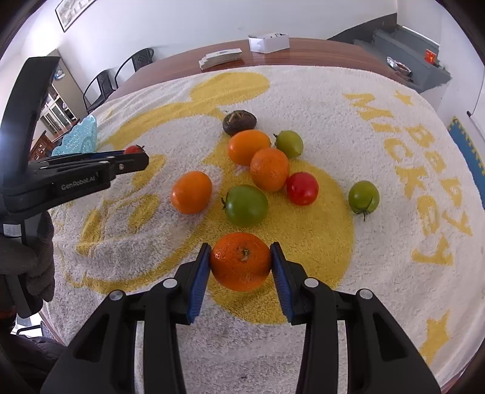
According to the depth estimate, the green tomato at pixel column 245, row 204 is 142 mm from the camera.
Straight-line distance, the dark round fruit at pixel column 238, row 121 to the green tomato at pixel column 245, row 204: 114 mm.
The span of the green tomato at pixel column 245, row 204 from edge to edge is 34 mm.
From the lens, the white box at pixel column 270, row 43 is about 371 mm away.
